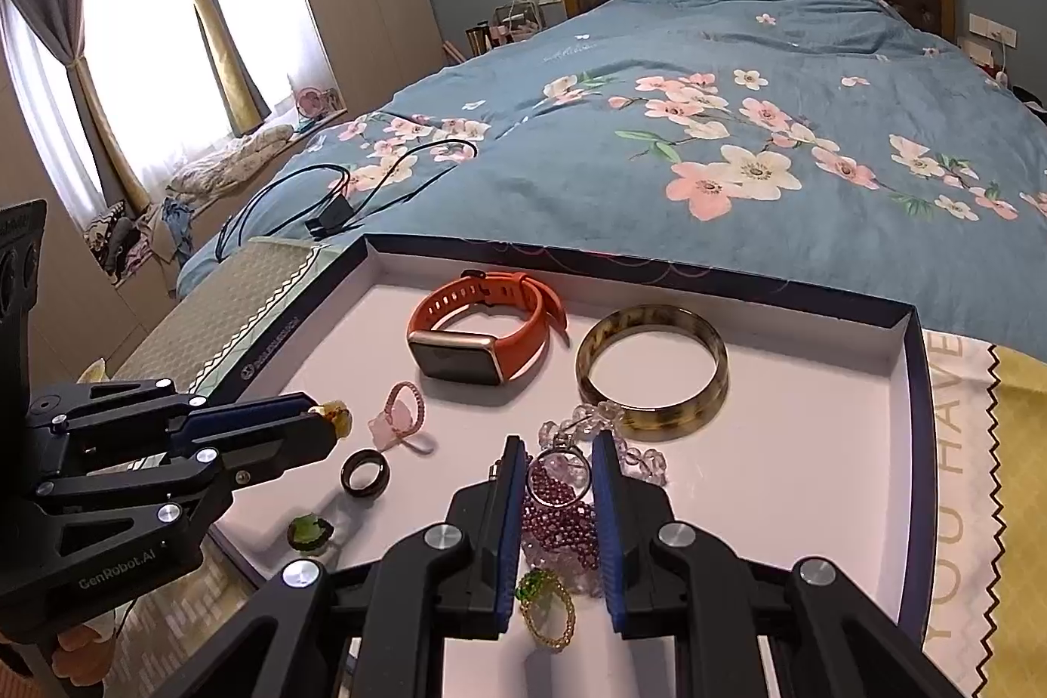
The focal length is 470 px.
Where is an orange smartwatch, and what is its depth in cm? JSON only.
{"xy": [454, 356], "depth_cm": 19.3}
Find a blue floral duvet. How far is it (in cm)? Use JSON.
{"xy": [848, 159], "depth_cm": 44.8}
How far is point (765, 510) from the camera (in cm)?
13.9
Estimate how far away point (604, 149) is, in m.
0.456
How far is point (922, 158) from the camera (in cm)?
47.5
